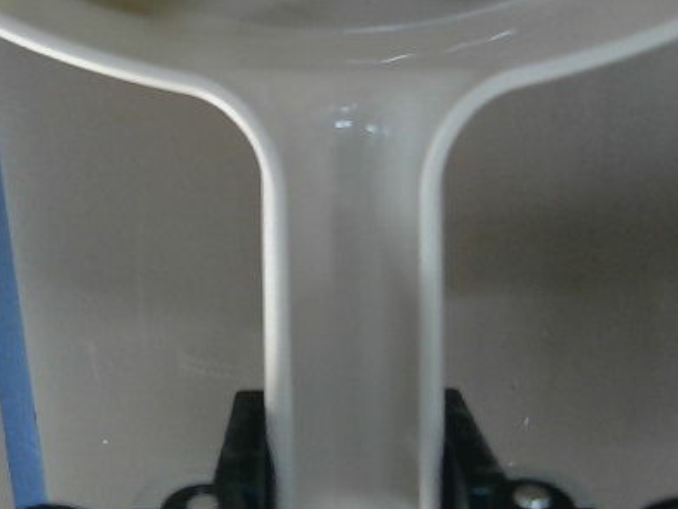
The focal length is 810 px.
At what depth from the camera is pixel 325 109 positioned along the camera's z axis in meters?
0.142

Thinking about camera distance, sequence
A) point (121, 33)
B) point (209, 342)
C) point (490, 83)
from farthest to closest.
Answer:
point (209, 342)
point (121, 33)
point (490, 83)

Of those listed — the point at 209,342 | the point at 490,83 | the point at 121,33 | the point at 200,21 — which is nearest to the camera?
the point at 490,83

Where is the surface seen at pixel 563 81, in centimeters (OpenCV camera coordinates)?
(5.5, -4.2, 20.0)

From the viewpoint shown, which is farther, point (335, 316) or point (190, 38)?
point (190, 38)

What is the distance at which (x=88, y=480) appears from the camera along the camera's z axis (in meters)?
0.225

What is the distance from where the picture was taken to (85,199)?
205 mm

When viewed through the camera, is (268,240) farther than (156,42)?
No

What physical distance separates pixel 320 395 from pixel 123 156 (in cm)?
9.4

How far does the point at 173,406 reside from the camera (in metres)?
0.220

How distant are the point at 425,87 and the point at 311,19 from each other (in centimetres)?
6.2

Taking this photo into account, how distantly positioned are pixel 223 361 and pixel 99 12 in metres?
0.095

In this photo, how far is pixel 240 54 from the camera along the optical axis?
18.2cm

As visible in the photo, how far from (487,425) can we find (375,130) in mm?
110

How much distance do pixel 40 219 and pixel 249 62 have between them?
0.072 m

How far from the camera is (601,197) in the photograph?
20.7cm

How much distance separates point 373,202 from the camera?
142mm

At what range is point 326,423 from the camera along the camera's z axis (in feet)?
0.463

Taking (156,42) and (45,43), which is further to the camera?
(156,42)

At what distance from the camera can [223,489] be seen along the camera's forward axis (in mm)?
115

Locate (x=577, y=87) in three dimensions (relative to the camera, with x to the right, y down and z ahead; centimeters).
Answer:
(5.8, -4.1, 20.0)

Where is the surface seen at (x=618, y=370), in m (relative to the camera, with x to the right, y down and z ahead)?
(0.074, 0.030, 0.218)
